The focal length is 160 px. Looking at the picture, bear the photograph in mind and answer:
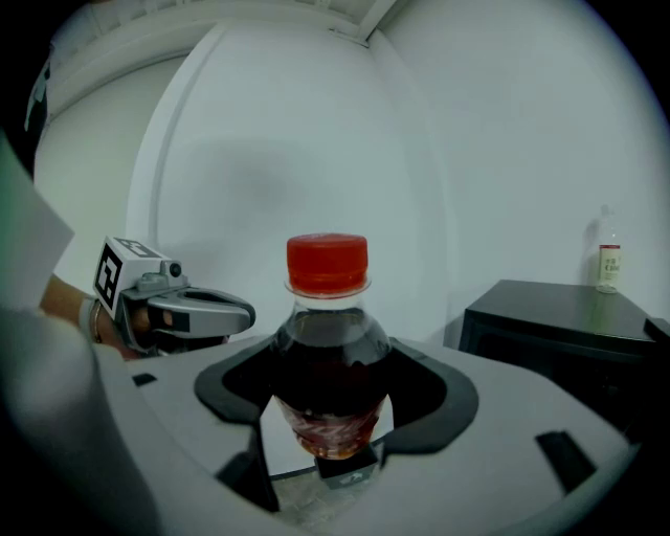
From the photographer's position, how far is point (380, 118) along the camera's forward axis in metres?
0.545

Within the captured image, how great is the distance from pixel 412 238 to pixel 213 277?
2.239 feet

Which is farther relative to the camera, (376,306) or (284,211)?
(376,306)

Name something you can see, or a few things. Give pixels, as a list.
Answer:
- small pale bottle [607,263]
- red cap [327,263]
- fridge [565,336]
- drink [327,357]

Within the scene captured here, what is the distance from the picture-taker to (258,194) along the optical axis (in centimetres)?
39.2

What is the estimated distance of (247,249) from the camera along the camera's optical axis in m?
0.388

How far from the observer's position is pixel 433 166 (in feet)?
1.781

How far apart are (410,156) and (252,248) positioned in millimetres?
729

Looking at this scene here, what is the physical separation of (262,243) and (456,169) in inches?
29.16

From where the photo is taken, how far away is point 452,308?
1.790ft

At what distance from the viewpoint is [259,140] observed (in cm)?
38.0

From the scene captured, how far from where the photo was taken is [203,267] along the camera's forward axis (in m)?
0.343

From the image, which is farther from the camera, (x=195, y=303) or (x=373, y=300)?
(x=373, y=300)

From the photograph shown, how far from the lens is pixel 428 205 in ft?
1.921

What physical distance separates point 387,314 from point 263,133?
747 mm

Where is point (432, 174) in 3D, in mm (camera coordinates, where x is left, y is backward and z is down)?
(-411, -552, -377)

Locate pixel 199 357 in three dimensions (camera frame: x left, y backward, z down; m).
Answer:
(0.065, -0.055, 0.045)
